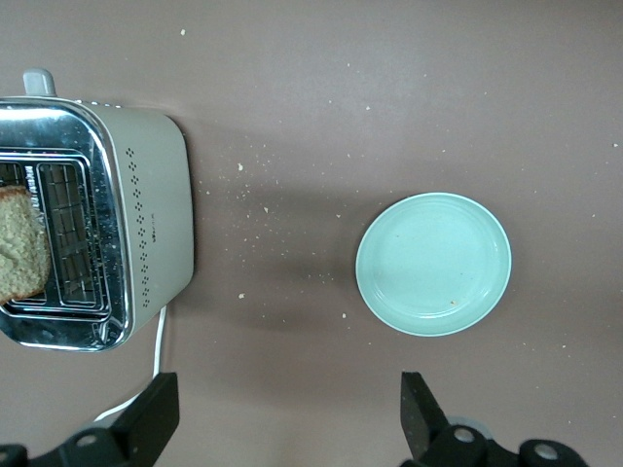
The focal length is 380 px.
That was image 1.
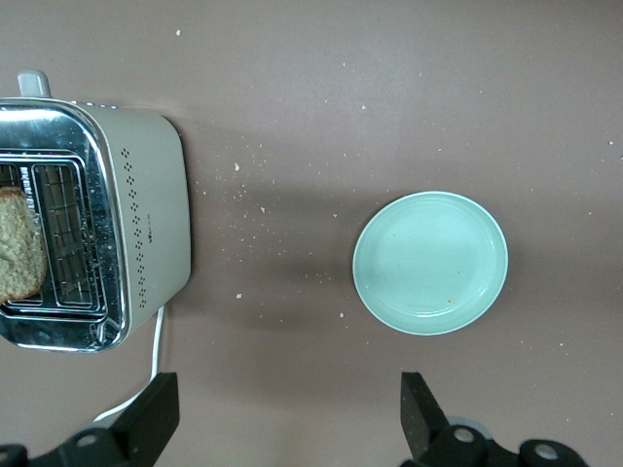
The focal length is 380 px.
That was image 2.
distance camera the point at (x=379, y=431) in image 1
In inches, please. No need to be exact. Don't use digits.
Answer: twenty-three inches
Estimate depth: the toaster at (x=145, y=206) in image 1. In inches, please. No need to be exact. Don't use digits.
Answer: fifteen inches
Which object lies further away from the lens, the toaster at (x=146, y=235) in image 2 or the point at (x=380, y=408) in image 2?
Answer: the point at (x=380, y=408) in image 2
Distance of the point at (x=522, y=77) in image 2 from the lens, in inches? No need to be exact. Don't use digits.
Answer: seventeen inches
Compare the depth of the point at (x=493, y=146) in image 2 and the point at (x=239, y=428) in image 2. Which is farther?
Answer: the point at (x=239, y=428) in image 2
